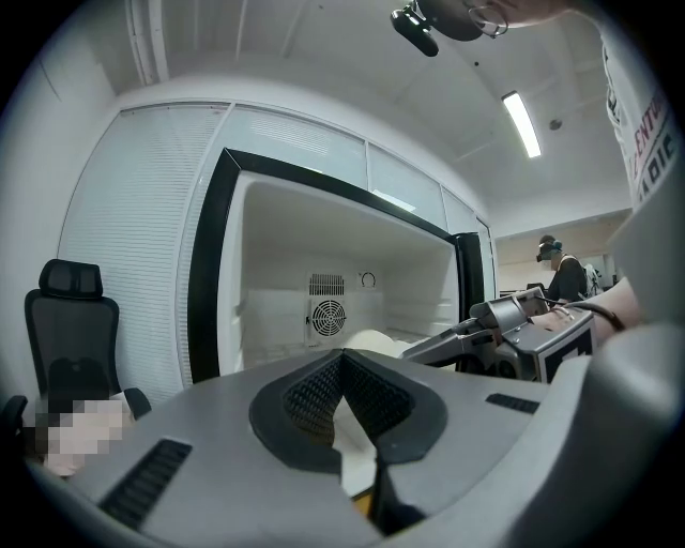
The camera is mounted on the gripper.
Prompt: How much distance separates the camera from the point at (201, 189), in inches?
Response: The camera is 23.3 in from the point at (201, 189).

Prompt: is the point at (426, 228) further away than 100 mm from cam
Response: Yes.

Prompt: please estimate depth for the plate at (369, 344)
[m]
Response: Its depth is about 0.197 m.

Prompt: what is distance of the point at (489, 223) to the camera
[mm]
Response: Roughly 2540 mm.

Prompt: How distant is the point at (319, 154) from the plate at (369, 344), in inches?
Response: Around 45.4 in, point to point.

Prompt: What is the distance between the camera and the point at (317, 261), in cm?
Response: Somewhere near 35.5 cm.

